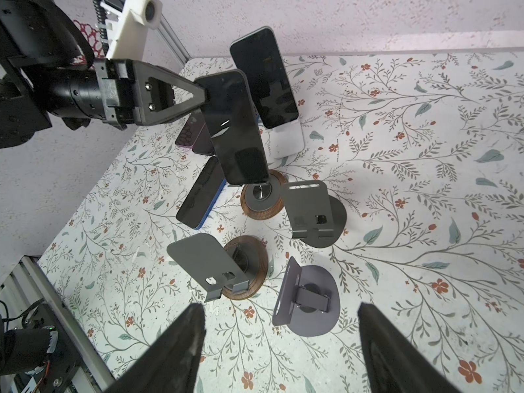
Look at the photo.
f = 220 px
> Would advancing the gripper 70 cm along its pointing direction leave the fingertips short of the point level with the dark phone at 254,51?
No
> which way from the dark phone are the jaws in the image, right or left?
Right
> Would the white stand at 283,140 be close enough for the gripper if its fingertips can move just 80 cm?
Yes
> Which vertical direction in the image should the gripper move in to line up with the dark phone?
Up
